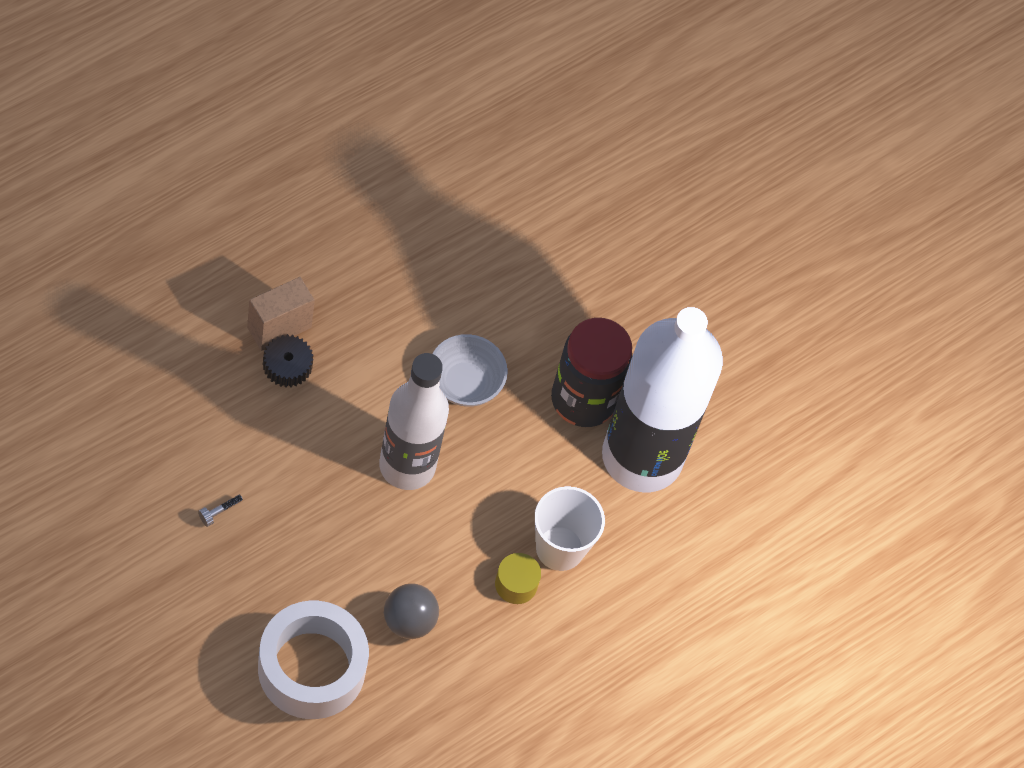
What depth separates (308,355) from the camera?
125.73 inches

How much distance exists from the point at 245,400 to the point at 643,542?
1.457ft

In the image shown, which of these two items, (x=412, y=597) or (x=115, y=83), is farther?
(x=115, y=83)

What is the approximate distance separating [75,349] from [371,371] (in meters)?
0.313

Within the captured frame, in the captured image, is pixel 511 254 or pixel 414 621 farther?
pixel 511 254

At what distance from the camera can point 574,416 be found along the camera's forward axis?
3194mm

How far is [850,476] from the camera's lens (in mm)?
3228

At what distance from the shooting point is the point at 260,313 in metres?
3.159

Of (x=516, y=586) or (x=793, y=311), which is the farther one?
(x=793, y=311)

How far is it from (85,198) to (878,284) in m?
0.872

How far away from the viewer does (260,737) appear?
3.025 m

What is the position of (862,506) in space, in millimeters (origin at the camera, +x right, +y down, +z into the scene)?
(372, 130, 3214)

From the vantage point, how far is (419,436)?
3.043m

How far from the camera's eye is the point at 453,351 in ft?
10.576

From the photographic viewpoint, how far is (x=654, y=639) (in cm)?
312.0

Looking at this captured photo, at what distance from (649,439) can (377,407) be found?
30.9 cm

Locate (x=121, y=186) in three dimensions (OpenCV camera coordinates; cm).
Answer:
(-42.3, -21.4, 328.1)

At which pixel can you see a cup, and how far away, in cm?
(567,527), 315.7 cm
